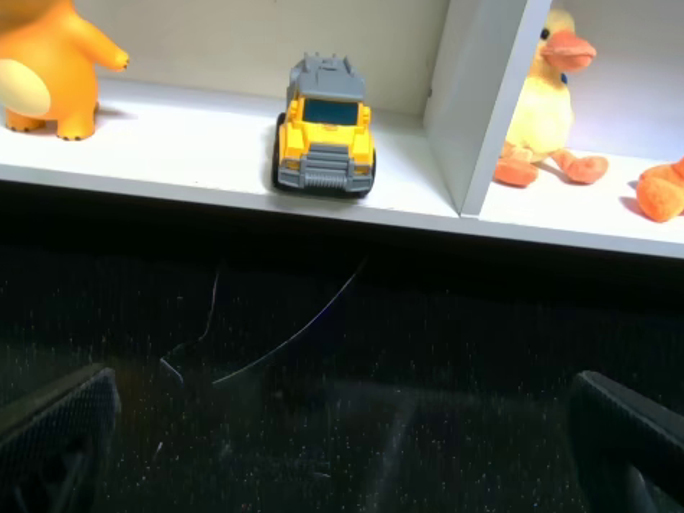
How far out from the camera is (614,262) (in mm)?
457

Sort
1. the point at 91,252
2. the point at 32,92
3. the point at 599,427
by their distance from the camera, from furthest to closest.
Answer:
1. the point at 91,252
2. the point at 32,92
3. the point at 599,427

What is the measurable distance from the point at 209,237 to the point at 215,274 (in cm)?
5.4

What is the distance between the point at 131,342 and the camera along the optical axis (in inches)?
11.56

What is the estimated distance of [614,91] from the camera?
0.402 meters

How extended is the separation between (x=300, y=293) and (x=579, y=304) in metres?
0.232

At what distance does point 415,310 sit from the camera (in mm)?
363

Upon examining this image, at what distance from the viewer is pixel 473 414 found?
0.288 m

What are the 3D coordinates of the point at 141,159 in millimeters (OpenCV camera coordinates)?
(-136, -66, 309)

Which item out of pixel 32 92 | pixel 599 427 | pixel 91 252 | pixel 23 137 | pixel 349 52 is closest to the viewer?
pixel 599 427

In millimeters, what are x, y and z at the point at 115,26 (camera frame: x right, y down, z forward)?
(-206, -210, 411)

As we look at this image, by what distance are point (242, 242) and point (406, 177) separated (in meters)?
0.155

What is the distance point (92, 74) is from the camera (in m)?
0.309

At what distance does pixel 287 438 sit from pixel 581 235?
0.219 m

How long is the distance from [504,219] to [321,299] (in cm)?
14.3

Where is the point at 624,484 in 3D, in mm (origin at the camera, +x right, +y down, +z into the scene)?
(49, 39, 83)

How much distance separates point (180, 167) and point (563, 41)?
0.279 m

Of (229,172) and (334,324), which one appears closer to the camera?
(229,172)

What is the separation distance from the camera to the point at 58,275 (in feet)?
1.098

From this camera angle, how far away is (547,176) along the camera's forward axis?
1.215 feet

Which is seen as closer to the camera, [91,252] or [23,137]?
[23,137]

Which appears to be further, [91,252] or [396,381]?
[91,252]

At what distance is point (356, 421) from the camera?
0.271 m
